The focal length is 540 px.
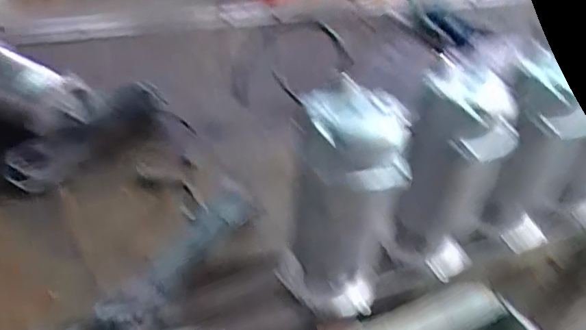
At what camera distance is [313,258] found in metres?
0.739

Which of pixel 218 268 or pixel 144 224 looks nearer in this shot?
pixel 218 268

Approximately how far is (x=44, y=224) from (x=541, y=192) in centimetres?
83.1

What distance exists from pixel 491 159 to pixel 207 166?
484mm

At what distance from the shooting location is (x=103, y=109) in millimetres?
1037

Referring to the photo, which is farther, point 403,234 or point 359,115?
point 403,234

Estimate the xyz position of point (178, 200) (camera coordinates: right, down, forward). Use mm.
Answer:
(-196, 62, 922)

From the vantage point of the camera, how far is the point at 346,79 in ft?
2.166

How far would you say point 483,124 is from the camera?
28.46 inches

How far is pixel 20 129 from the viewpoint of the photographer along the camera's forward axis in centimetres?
102.8

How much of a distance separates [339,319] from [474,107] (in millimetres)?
343

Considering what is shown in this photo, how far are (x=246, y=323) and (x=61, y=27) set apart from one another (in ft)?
3.470

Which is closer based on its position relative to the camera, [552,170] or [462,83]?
[462,83]

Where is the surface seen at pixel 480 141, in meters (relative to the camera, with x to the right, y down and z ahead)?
(0.254, -0.032, 0.732)

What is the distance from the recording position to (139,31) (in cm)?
154.6

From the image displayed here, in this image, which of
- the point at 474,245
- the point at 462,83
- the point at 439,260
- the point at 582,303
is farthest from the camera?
the point at 582,303

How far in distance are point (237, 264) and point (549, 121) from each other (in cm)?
48.8

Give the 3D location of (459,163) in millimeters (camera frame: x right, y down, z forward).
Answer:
(229, -2, 741)

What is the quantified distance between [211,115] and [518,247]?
695 millimetres

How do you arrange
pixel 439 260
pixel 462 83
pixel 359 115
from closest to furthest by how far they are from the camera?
1. pixel 359 115
2. pixel 462 83
3. pixel 439 260

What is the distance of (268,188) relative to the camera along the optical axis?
1002mm

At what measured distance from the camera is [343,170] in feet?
2.092

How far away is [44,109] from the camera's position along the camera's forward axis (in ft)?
3.295
